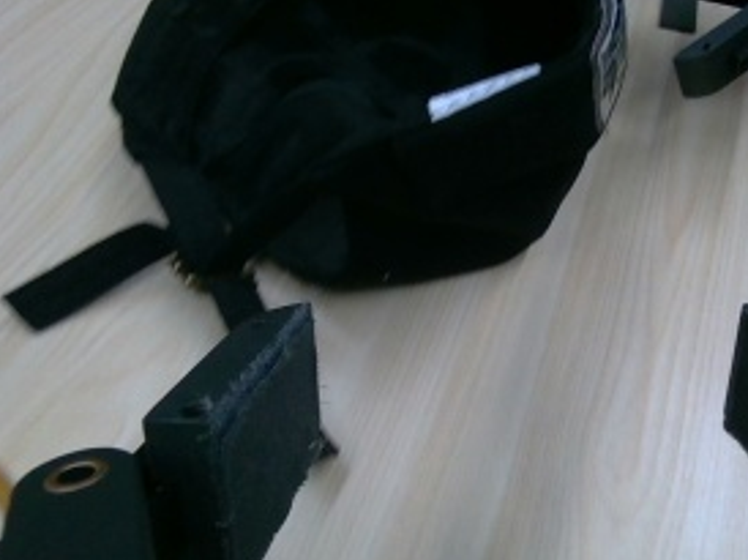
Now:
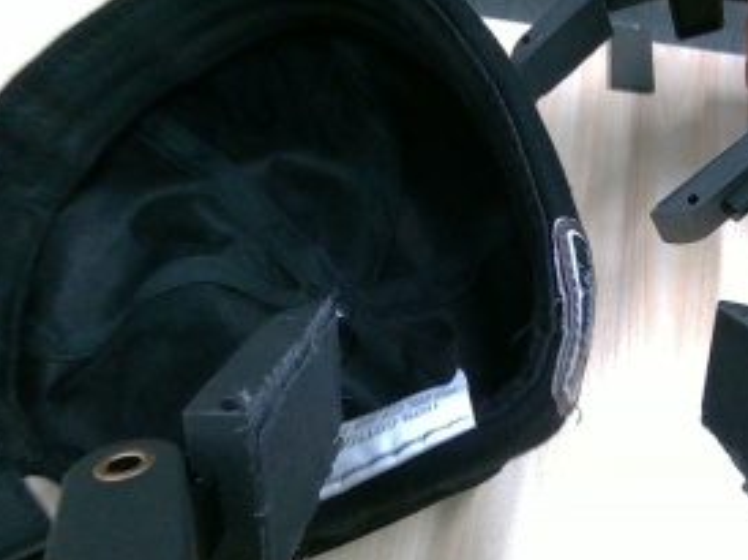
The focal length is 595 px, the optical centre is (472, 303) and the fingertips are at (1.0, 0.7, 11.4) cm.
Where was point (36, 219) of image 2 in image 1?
[208, 53]
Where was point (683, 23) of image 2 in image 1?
out of view
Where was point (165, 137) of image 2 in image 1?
[305, 10]
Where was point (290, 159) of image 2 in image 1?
[397, 41]
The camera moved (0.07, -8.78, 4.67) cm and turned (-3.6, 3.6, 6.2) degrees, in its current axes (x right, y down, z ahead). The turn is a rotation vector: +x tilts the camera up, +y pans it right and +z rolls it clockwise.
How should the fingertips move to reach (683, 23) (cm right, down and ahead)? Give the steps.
Same point in image 1: out of view, so can't triangulate
Depth by eye ≈ 21.6 cm
Right of the camera = (x − centre x) × depth / focal length = (683 − 472) × 21.6 / 595 = 7.7 cm
Down from the camera = (y − centre y) × depth / focal length = (23 − 303) × 21.6 / 595 = -10.2 cm
From the fingertips = (right, down, depth) − fingertips = (7.7, -10.2, 21.6) − (1.0, 0.7, 11.4) = (6.7, -10.9, 10.2) cm
Would closing now pinch that exact spot? no
